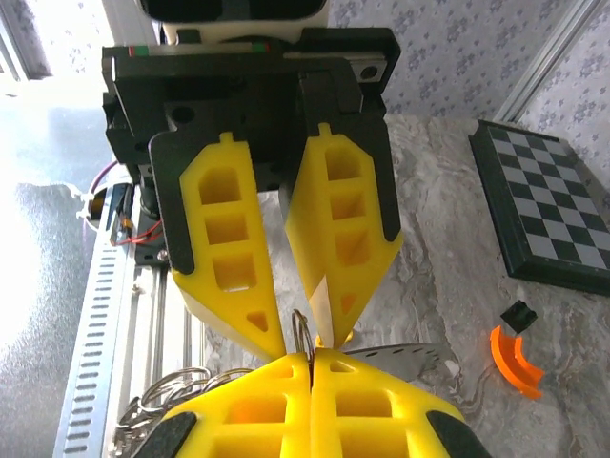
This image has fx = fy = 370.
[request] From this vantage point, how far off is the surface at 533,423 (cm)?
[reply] Close to 42.4 cm.
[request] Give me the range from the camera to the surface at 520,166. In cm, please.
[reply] I'd say 67.6 cm.
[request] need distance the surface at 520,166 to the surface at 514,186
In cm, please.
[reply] Approximately 6.9 cm.
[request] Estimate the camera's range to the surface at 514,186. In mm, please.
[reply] Its depth is about 635 mm.
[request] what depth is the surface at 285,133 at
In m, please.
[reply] Maybe 0.135 m.
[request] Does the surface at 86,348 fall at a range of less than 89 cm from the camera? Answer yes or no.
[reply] Yes
